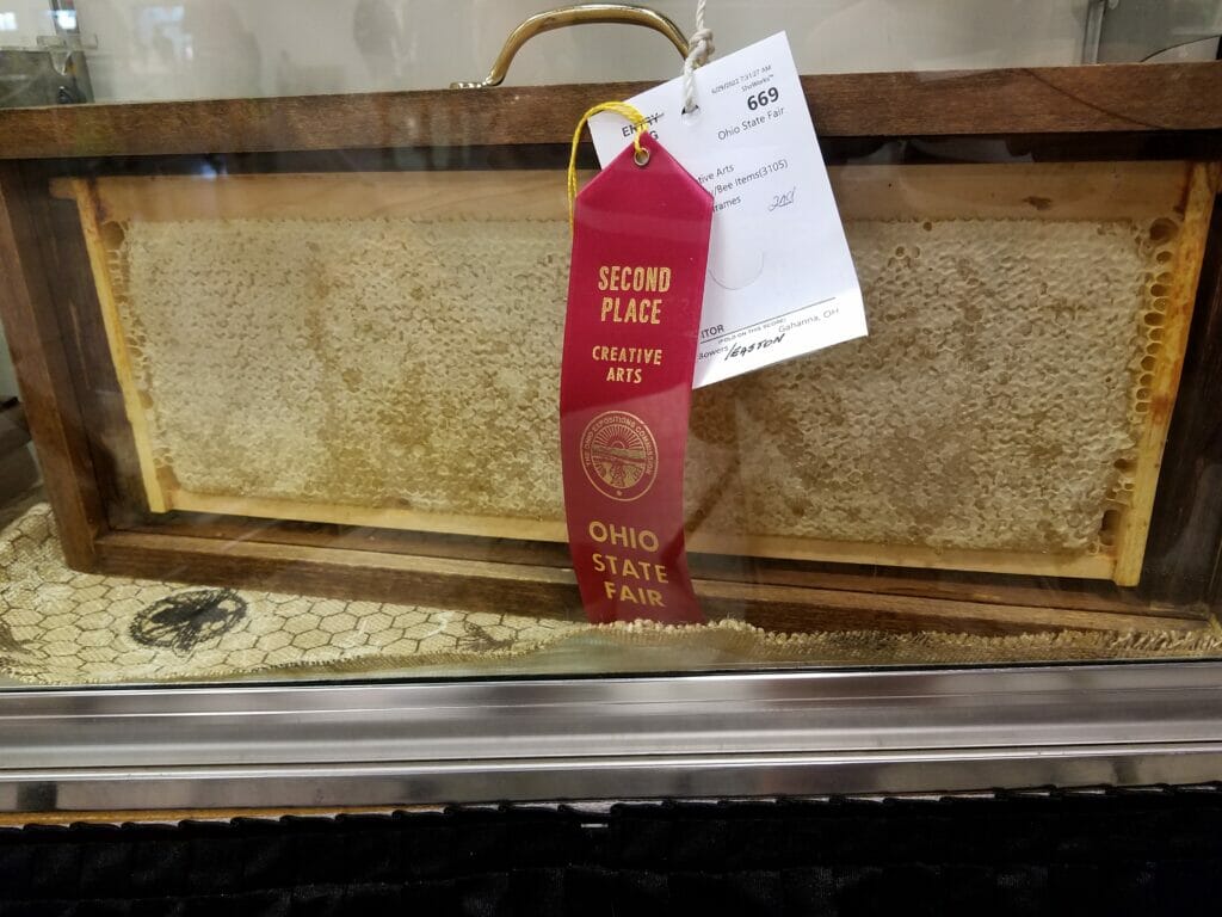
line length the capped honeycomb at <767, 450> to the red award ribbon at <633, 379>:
3 in
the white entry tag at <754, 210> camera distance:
15 in
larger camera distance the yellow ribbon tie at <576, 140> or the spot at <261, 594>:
The spot at <261, 594>
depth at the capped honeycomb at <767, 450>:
18 in
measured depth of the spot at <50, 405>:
20 in
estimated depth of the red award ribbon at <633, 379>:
16 in
